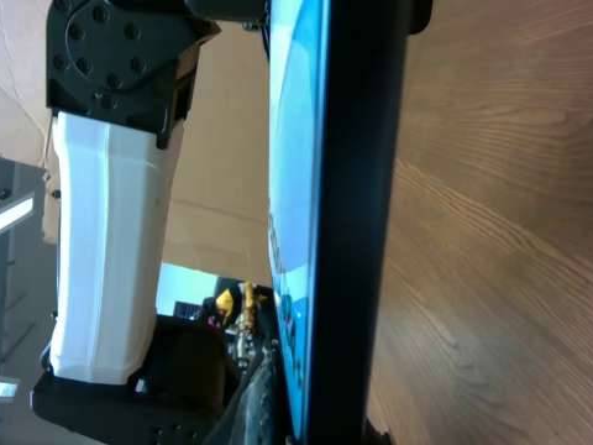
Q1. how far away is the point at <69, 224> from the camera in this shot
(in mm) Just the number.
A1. 228

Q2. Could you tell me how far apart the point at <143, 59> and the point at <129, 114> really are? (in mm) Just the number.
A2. 30

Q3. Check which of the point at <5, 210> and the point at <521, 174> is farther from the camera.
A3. point at <5, 210>

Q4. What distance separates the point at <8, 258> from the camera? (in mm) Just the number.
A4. 3740

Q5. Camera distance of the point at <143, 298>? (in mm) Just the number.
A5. 258

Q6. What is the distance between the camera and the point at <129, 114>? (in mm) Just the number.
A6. 199

